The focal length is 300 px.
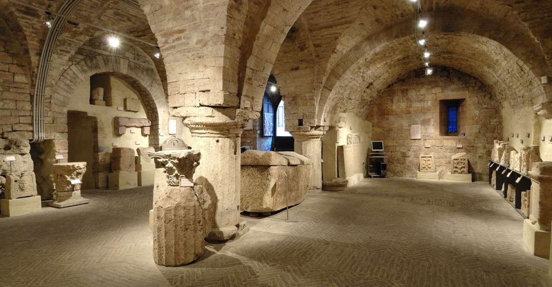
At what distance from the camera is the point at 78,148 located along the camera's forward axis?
968 centimetres

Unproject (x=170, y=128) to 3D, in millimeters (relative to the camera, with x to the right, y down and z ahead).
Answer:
(-3795, -546, 10883)

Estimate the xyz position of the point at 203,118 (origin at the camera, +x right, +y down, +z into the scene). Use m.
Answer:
(-1.00, -0.34, 4.14)

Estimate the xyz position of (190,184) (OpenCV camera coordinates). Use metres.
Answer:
(-1.07, 0.51, 3.75)

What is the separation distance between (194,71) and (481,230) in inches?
205

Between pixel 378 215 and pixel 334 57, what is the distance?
165 inches

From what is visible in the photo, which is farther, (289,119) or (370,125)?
(370,125)

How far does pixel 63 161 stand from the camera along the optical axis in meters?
7.61

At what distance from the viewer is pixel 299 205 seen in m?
6.79

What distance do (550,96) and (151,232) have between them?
7912 millimetres

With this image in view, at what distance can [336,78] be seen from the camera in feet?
26.8

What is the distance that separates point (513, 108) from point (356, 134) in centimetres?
456

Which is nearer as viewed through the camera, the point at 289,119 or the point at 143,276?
the point at 143,276

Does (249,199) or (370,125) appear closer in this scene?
(249,199)

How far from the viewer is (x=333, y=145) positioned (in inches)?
366

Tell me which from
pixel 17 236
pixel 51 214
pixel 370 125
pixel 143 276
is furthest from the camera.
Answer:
pixel 370 125

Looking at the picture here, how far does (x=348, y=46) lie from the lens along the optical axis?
26.1 feet

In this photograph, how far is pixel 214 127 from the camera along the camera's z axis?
4.26 metres

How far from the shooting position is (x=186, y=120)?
167 inches

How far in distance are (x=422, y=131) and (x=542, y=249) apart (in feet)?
27.0

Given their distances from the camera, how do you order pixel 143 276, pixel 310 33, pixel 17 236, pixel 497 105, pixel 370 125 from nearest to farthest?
pixel 143 276, pixel 17 236, pixel 310 33, pixel 497 105, pixel 370 125

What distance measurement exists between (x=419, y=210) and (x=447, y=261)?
280cm

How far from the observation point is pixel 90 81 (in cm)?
957
